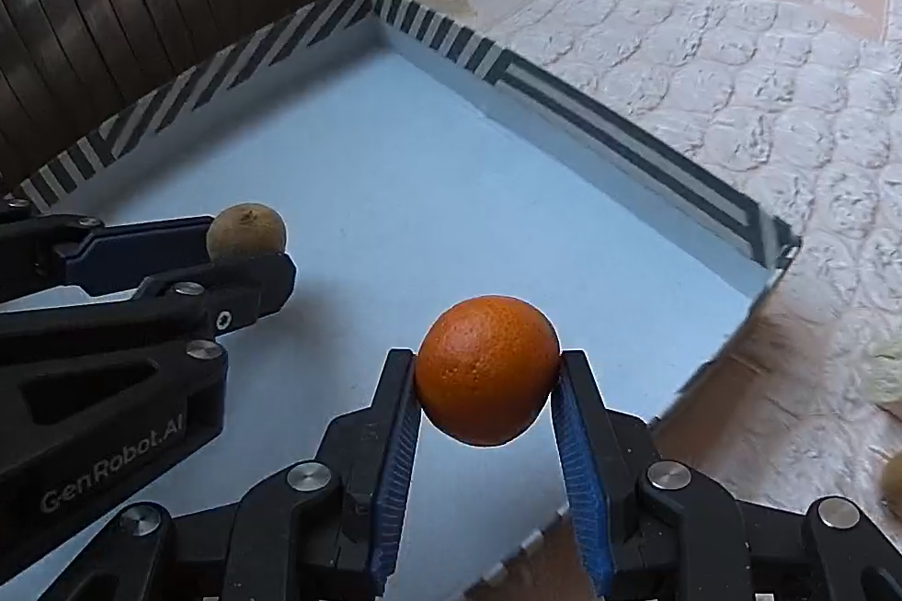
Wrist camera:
Query: How much jaw opening does the orange seen at [488, 358] require, in cm?
Result: Around 2.7 cm, I'd say.
